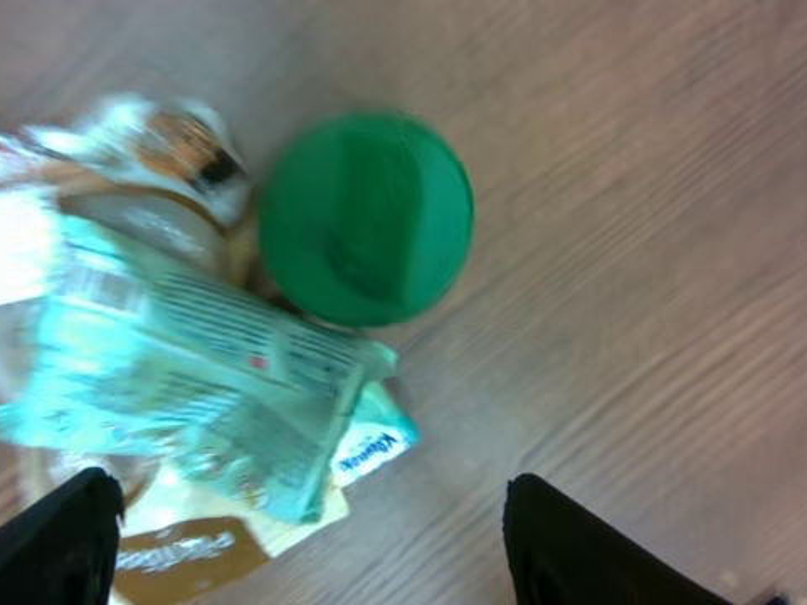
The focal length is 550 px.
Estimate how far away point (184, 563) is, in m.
0.235
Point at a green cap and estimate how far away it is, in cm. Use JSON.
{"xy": [365, 207], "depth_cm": 16.4}
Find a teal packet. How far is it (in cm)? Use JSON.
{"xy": [189, 377], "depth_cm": 18.8}
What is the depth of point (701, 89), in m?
0.257
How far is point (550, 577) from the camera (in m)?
0.080
